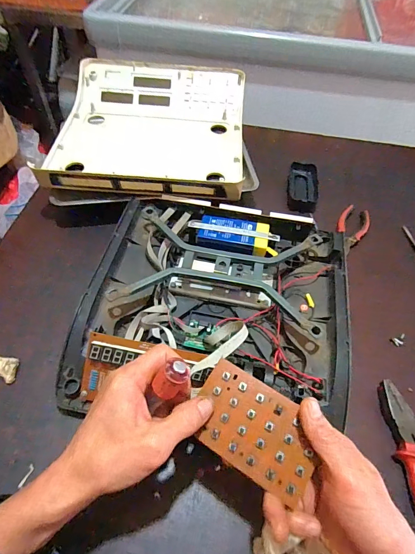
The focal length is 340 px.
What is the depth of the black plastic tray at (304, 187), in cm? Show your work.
Edges: (302, 163), (302, 213)
Physical span ≈ 9.4 cm
Apparent span = 213 - 163 = 50 px
Distance from the camera = focal length * physical span / apparent span = 340 * 9.4 / 50 = 63.9 cm
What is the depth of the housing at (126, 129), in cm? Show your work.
Edges: (33, 168), (243, 186)
Physical span ≈ 39.3 cm
Apparent span = sqrt((243 - 33)^2 + (186 - 168)^2) = 211 px
Distance from the camera = focal length * physical span / apparent span = 340 * 39.3 / 211 = 63.3 cm
